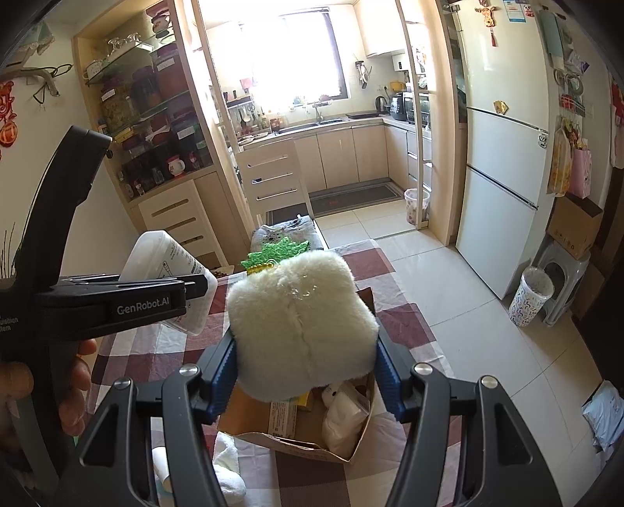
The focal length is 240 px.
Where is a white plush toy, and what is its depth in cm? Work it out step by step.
Pixel: (300, 323)
Edges: (236, 345), (365, 305)
Size in pixels = sqrt((365 - 236)**2 + (345 - 305)**2) = 135 px
True size ~ 5.9 cm
Depth = focal length * true size / size in pixels = 240 * 5.9 / 135 = 10.5 cm
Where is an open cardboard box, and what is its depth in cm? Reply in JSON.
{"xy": [300, 434], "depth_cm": 30.5}
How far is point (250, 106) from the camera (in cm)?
211.8
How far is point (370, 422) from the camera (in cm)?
31.8
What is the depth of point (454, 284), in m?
1.402
